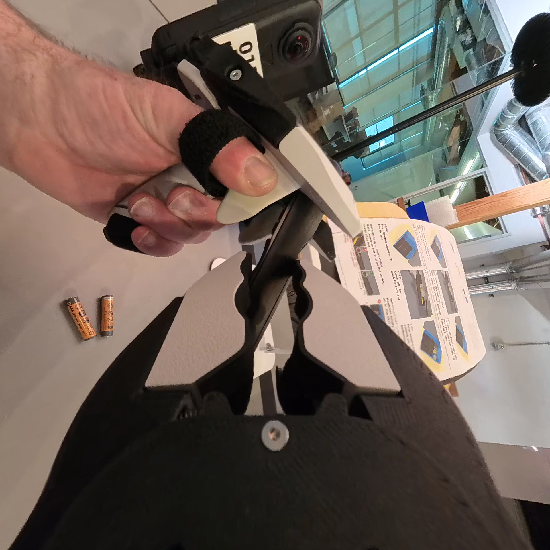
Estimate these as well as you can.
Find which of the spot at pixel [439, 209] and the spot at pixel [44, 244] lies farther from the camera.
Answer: The spot at pixel [439, 209] lies farther out.
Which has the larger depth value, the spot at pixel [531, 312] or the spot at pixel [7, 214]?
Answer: The spot at pixel [531, 312] lies farther out.
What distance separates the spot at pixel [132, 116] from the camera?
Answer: Maybe 11 cm.
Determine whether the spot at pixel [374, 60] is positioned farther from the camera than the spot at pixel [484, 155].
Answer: Yes.
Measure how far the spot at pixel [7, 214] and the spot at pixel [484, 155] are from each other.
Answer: My estimate is 462 cm.
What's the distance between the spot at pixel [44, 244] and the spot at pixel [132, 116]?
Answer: About 19 cm apart.
